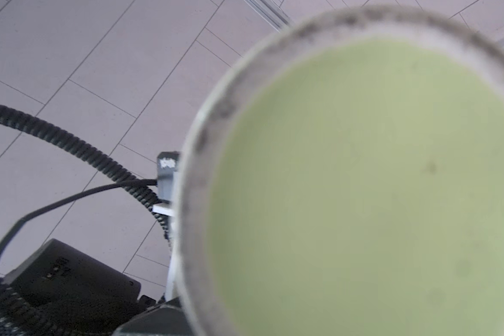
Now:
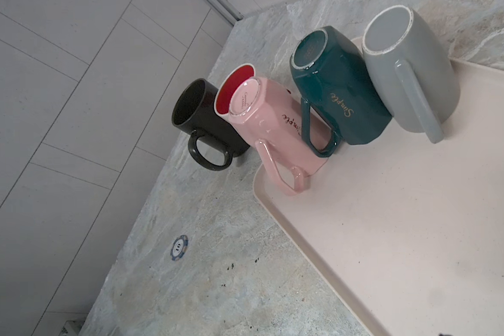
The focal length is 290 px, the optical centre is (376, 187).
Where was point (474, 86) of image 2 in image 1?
out of view
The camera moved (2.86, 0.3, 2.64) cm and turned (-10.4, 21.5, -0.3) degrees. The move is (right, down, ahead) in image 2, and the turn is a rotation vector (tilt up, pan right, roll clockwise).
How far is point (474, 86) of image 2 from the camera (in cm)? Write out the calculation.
In image 1: out of view, so can't triangulate
Depth by eye ≈ 31.6 cm
